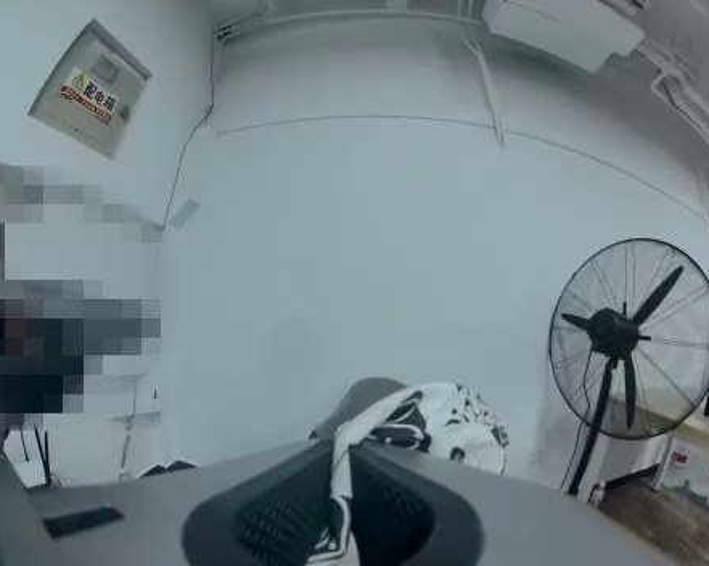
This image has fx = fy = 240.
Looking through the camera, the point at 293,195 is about 123.3 cm away.
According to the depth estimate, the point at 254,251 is 119.9 cm from the camera.
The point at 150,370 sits 101.4 cm from the camera.
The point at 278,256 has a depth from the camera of 118.6 cm.
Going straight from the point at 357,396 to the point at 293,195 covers 103.5 cm.
